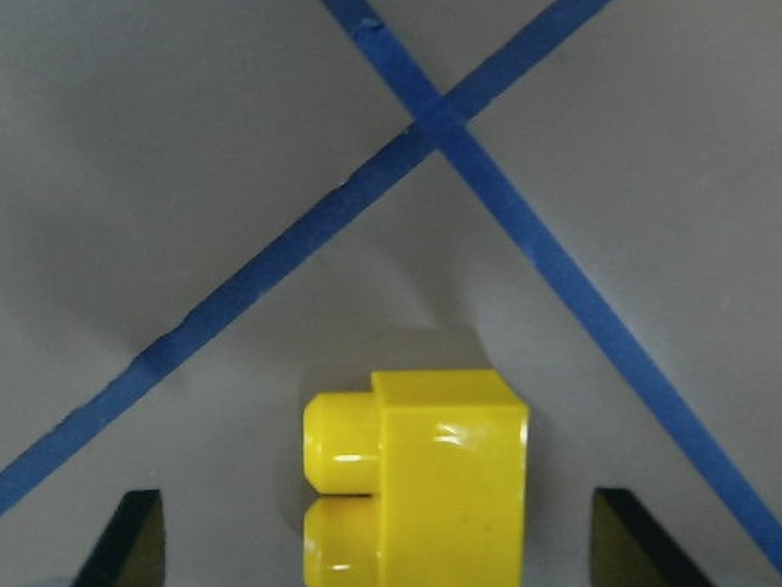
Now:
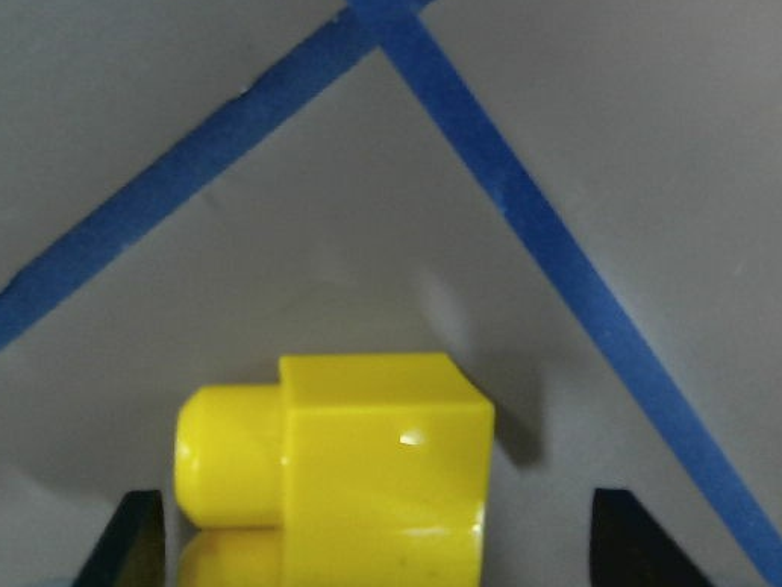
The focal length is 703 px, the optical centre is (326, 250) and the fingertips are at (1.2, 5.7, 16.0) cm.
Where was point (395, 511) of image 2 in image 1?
[458, 483]
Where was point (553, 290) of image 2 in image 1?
[577, 322]
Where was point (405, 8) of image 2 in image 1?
[455, 121]
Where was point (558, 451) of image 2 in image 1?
[585, 443]
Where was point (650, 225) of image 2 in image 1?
[652, 272]
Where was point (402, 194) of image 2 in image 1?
[458, 252]
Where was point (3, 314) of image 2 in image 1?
[179, 342]
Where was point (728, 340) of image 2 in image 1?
[720, 360]
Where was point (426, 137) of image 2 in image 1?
[475, 211]
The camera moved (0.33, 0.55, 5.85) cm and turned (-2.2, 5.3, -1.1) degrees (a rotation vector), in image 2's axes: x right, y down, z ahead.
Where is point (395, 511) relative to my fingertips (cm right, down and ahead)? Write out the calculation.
Match in image 1: (458, 483)
Lens distortion: small
With the camera's turn undone = (458, 483) rotated by (2.2, -5.3, 1.1) degrees = (386, 452)
Shift in y = 452 - 511 = -59 px
Pixels from centre = 452 - 250 = 202 px
Depth = (focal length * move down - pixels from centre * move ahead) / shift = (703 * 0.55 - 202 * 5.85) / (-59) = (386.65 - 1181.7) / (-59) = -795.05 / (-59) = 13.5 cm
Right of the camera = (x - centre x) * depth / focal length = (395 - 326) * 13.5 / 703 = 1.3 cm
Down from the camera = (y - centre y) * depth / focal length = (511 - 250) * 13.5 / 703 = 5.0 cm
Offset = (right, down, depth) - fingertips = (1.3, 5.0, 13.5) - (1.2, 5.7, 16.0) = (0.1, -0.7, -2.5) cm
Between the fingers? maybe
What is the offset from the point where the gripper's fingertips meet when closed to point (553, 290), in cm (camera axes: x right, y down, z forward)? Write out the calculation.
Match in image 1: (577, 322)
Lens distortion: small
With the camera's turn undone = (577, 322) rotated by (2.2, -5.3, 1.1) degrees = (504, 297)
Shift in x = 504 - 553 = -49 px
Pixels from centre = 504 - 326 = 178 px
Depth = (focal length * move right - pixels from centre * move ahead) / shift = (703 * 0.33 - 178 * 5.85) / (-49) = (231.99 - 1041.3) / (-49) = -809.31 / (-49) = 16.5 cm
Right of the camera = (x - centre x) * depth / focal length = (553 - 326) * 16.5 / 703 = 5.3 cm
Down from the camera = (y - centre y) * depth / focal length = (290 - 250) * 16.5 / 703 = 0.9 cm
Offset = (right, down, depth) - fingertips = (5.3, 0.9, 16.5) - (1.2, 5.7, 16.0) = (4.1, -4.8, 0.5) cm
Between the fingers? no
